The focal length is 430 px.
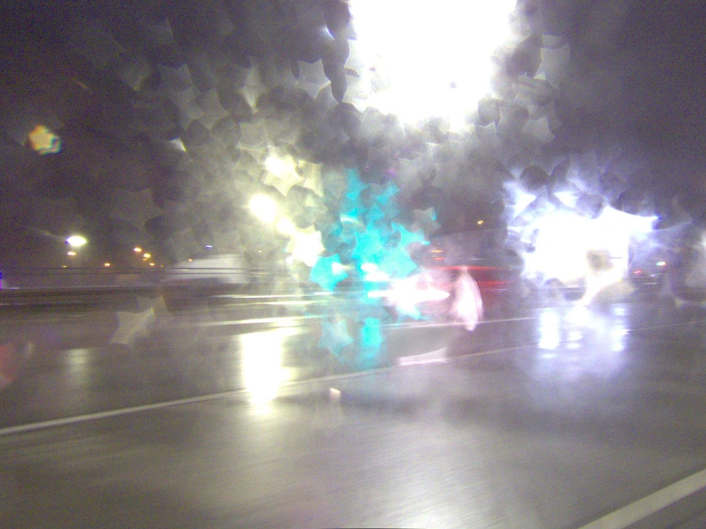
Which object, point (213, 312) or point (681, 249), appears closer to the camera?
point (213, 312)

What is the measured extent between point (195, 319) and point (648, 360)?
955cm

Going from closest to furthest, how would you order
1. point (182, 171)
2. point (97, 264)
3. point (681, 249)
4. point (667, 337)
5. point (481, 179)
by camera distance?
point (667, 337)
point (182, 171)
point (97, 264)
point (481, 179)
point (681, 249)

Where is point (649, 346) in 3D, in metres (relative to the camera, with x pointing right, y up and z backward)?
(5.45, -1.45, -7.71)

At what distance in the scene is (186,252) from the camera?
16.9 meters

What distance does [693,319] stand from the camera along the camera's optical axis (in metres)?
11.4

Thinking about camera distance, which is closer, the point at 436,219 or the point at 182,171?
the point at 182,171

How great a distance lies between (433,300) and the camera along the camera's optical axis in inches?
482

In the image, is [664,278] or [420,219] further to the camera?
[420,219]

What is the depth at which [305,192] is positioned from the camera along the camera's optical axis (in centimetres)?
1444

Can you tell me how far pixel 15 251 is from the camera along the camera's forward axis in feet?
42.2

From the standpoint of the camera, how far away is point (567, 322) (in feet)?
34.0

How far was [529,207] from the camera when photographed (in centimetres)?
1913

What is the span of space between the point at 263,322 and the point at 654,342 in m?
8.45

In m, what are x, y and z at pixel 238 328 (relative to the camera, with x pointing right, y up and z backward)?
(-2.45, -1.32, -9.49)

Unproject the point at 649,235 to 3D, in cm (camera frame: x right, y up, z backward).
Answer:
(1769, 169, -2507)

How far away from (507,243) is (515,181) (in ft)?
63.3

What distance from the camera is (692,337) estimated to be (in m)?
8.46

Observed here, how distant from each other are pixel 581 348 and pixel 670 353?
4.53 ft

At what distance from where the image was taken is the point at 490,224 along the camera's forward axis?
3762 cm

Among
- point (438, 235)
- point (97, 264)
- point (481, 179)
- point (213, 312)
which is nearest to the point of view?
point (213, 312)

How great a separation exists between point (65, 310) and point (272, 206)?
6411 millimetres

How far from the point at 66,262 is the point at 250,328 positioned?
24.7ft
